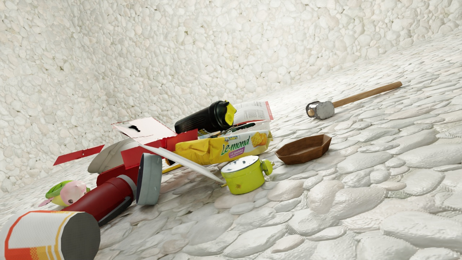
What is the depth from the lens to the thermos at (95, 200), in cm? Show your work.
Opposite edges: (69, 210), (124, 174)
True span across the line of sight ≈ 15.4 cm
Span in the image = √((124 - 69)² + (210 - 174)²) = 66 px
Focal length ≈ 330 px
Depth = focal length · true span / span in the image = 330 · 15.4 / 66 = 77.0 cm
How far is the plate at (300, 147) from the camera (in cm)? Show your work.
Opposite edges: (276, 156), (331, 137)
True span across the line of sight ≈ 12.9 cm
Span in the image = √((331 - 276)² + (156 - 137)²) = 58 px
Depth = focal length · true span / span in the image = 330 · 12.9 / 58 = 73.4 cm
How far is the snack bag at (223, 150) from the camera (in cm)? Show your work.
Opposite edges: (174, 152), (272, 138)
True span across the line of sight ≈ 26.2 cm
Span in the image = √((272 - 174)² + (152 - 138)²) = 99 px
Depth = focal length · true span / span in the image = 330 · 26.2 / 99 = 87.3 cm
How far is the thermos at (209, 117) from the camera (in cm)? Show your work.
Opposite edges: (177, 133), (232, 105)
True span across the line of sight ≈ 19.9 cm
Span in the image = √((232 - 177)² + (133 - 105)²) = 62 px
Depth = focal length · true span / span in the image = 330 · 19.9 / 62 = 105.9 cm
